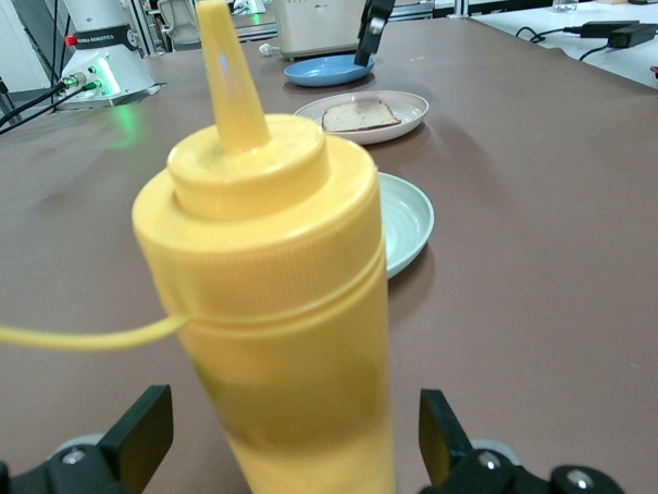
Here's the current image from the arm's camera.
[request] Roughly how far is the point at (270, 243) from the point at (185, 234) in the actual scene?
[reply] 1.9 cm.
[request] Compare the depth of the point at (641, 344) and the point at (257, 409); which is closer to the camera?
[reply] The point at (257, 409).
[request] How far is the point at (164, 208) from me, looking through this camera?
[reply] 9.4 cm.
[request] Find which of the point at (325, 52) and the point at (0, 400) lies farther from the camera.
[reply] The point at (325, 52).
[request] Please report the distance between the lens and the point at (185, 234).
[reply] 8.7 cm.
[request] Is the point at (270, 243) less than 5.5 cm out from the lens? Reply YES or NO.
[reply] NO.
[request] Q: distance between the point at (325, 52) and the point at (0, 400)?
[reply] 107.1 cm.
